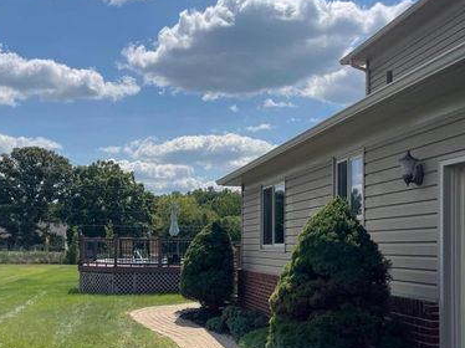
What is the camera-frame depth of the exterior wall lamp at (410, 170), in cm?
568.8
